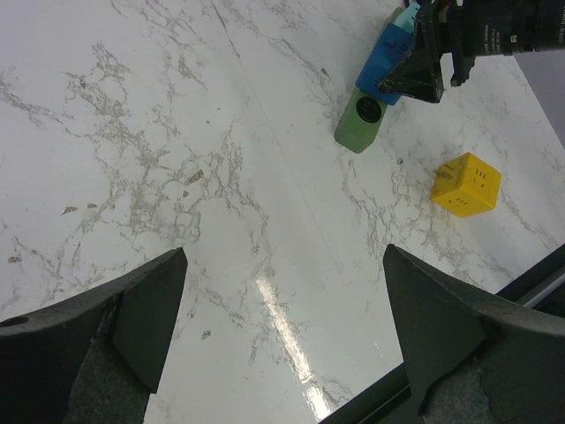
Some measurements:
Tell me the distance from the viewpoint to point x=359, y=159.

In this image, the depth of point x=359, y=159 is roughly 0.464 m.

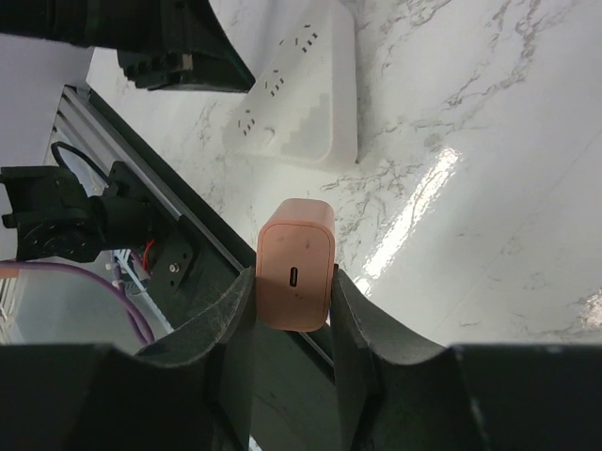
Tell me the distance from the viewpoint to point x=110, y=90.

In this image, the depth of point x=110, y=90 is roughly 0.511 m.

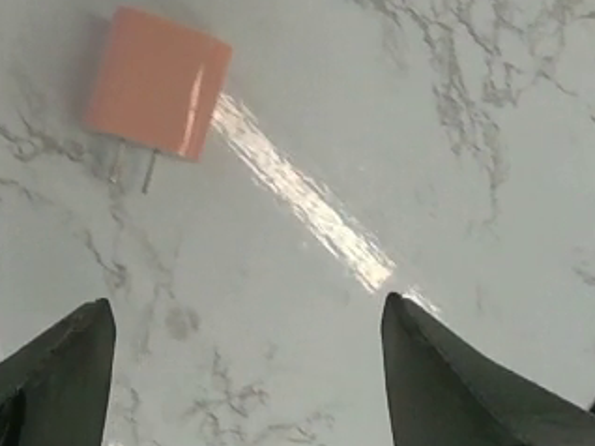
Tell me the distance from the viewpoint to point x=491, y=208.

In this image, the depth of point x=491, y=208 is roughly 0.318 m.

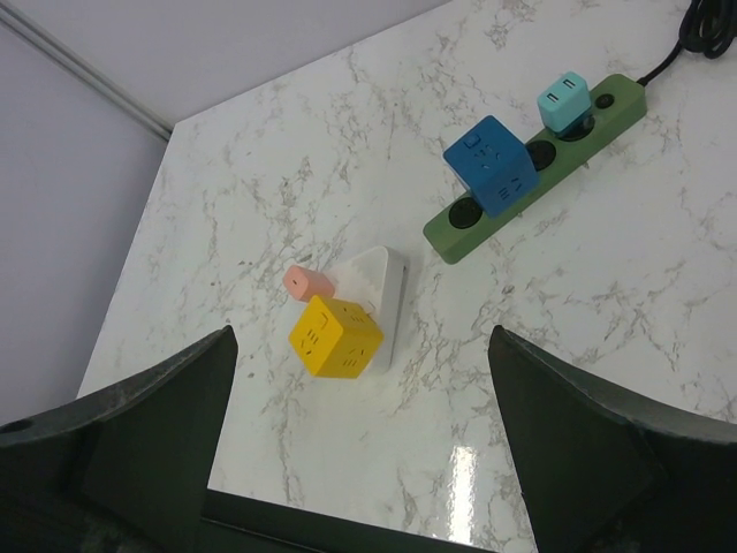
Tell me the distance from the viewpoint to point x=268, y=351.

In this image, the depth of point x=268, y=351 is roughly 0.580 m.

